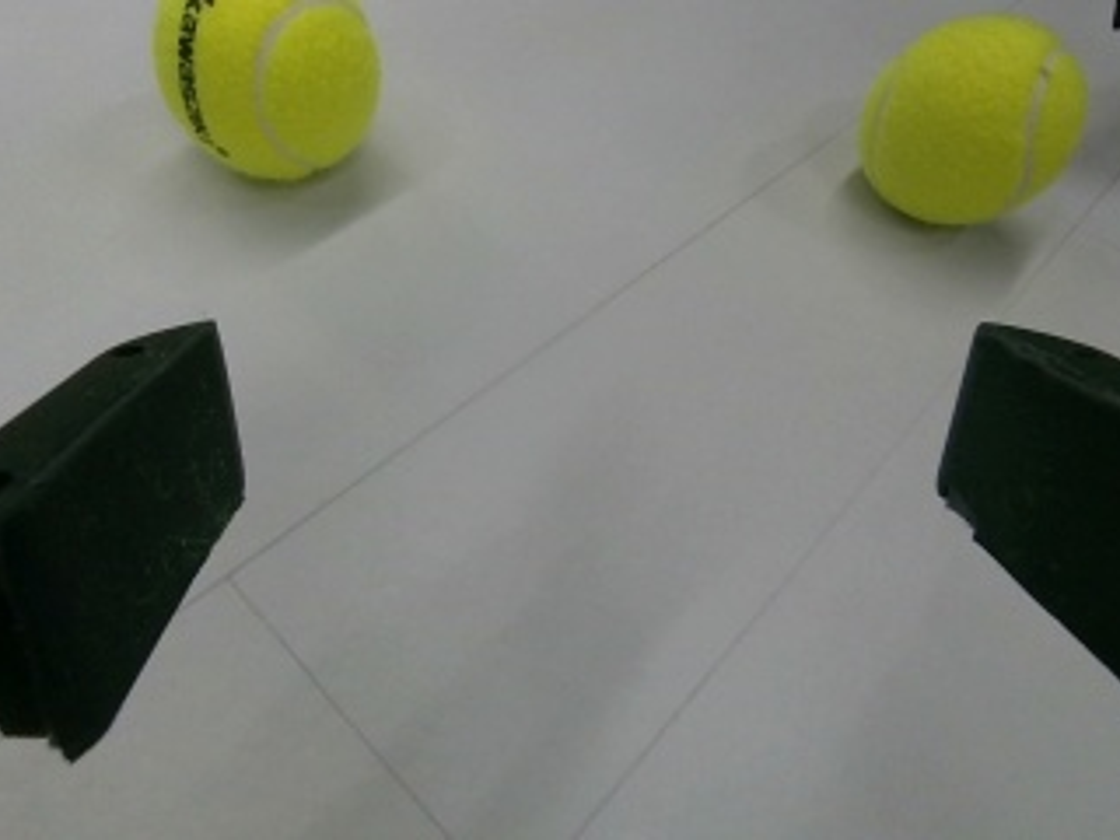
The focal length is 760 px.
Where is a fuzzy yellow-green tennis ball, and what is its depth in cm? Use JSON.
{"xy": [978, 99], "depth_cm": 22.9}
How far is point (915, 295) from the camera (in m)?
0.26
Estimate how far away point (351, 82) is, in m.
0.22
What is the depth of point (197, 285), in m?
0.22
